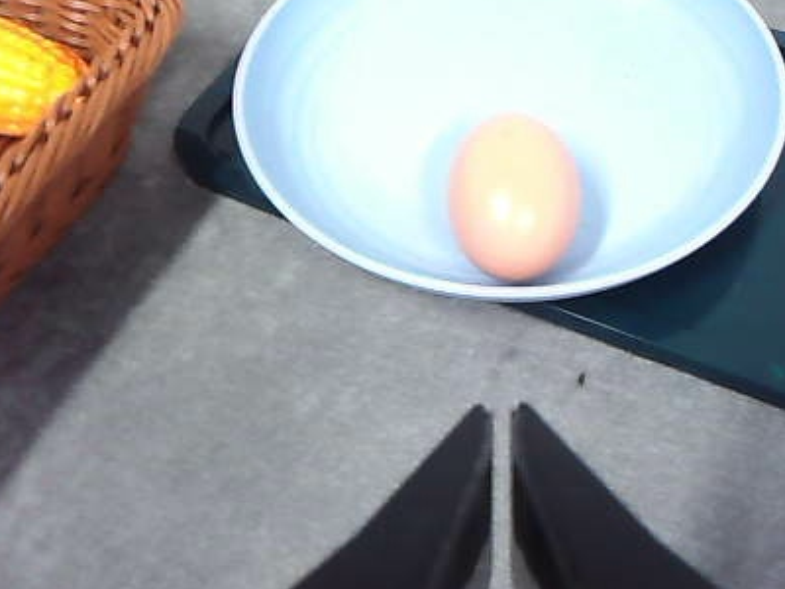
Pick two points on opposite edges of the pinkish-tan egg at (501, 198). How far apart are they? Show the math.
Physical span ≈ 4.1 cm
Edge pixels: (450, 198), (579, 198)
Span in pixels = 579 - 450 = 129 px
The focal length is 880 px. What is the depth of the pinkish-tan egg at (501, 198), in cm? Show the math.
Depth = focal length · physical span / span in pixels = 880 · 4.1 / 129 = 28.0 cm
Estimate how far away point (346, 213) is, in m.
0.308
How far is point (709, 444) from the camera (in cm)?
26.9
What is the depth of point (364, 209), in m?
0.311
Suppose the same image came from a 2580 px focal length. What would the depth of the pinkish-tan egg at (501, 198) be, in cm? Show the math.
Depth = focal length · physical span / span in pixels = 2580 · 4.1 / 129 = 82.0 cm
